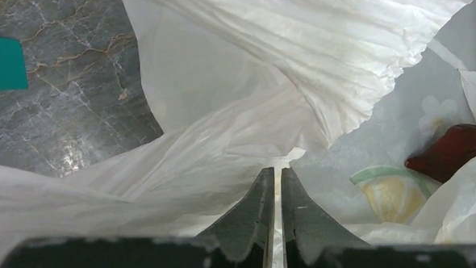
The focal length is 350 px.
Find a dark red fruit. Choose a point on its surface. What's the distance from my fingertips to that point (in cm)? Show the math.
Where the fingertips would meet: pixel (277, 177), depth ≈ 14.9 cm
Dark red fruit: pixel (468, 140), depth ≈ 25.1 cm
Ahead = object depth − fingertip depth = 25.1 − 14.9 = 10.2 cm
Right of the fingertips ≈ 13.6 cm
Down from the fingertips ≈ -1.4 cm
Distance = √(ahead² + right² + down²) = √(10.2² + 13.6² + (-1.4)²) = 17.1 cm
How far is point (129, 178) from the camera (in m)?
0.178
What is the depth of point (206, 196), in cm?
18.0
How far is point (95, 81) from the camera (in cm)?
19.2
